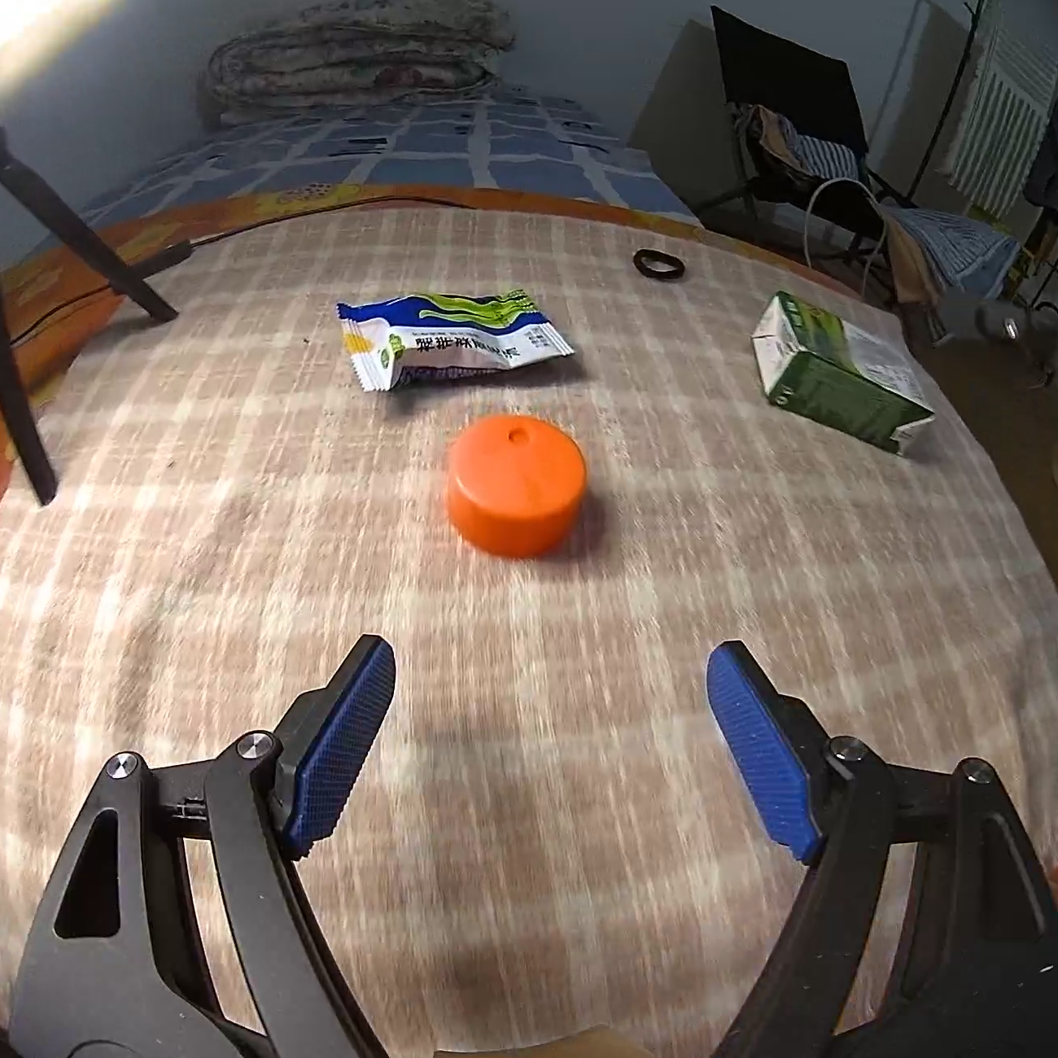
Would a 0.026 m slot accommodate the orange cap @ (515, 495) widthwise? No
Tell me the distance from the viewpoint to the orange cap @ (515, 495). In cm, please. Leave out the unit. 15.7
